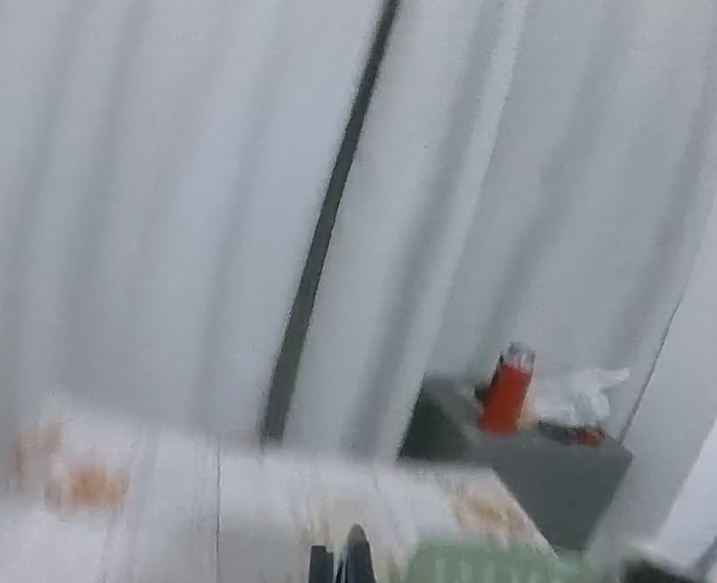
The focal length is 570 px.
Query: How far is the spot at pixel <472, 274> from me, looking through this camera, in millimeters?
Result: 1330 mm
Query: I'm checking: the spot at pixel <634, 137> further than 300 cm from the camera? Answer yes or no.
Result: no
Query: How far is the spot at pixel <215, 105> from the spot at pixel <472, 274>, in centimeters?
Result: 70.7 cm
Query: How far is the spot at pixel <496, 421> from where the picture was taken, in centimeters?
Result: 115.3 cm
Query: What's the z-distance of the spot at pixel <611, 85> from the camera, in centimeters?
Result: 129.0 cm
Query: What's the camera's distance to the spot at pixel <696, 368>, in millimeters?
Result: 1282 mm
